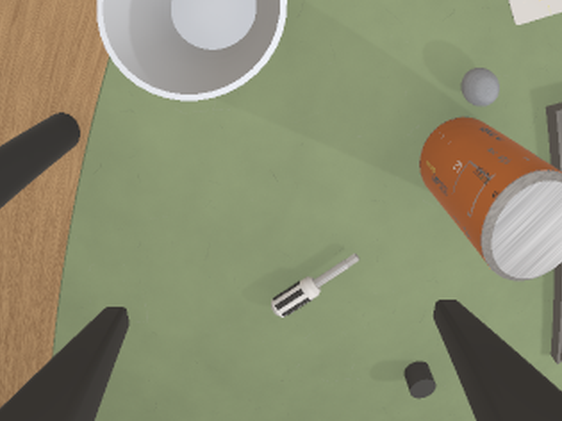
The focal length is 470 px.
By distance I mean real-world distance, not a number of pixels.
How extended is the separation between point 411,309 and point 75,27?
2.879 feet

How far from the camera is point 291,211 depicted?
34.8 centimetres

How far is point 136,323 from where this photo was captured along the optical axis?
1.274ft

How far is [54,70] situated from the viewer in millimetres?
918

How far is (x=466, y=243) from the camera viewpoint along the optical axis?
36.3 centimetres

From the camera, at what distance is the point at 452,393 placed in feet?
1.433

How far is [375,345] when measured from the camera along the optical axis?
40.4 centimetres

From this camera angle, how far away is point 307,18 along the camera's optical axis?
0.291 meters

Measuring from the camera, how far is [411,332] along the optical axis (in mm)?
400

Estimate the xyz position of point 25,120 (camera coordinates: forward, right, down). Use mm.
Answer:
(960, -587, -209)

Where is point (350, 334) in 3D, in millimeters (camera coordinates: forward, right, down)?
(398, 61, 108)
